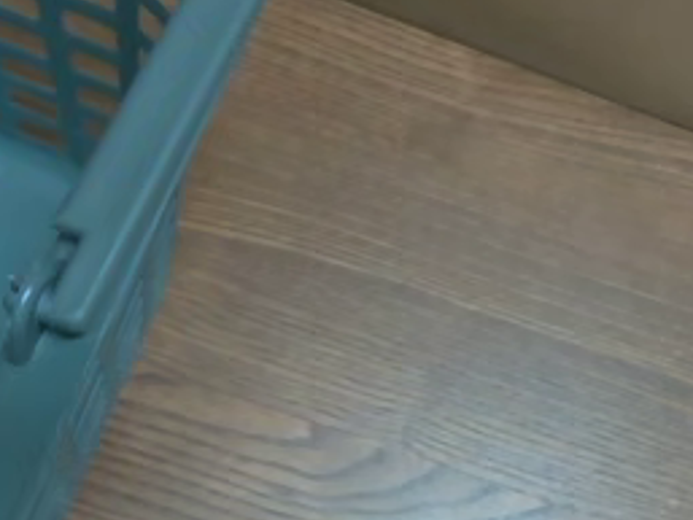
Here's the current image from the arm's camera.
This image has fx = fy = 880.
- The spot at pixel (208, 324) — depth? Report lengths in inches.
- approximately 18.2 inches
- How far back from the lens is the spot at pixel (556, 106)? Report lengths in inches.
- approximately 21.5 inches
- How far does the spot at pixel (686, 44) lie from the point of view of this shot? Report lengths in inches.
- approximately 19.5 inches
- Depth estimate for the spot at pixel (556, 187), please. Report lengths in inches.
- approximately 20.6 inches
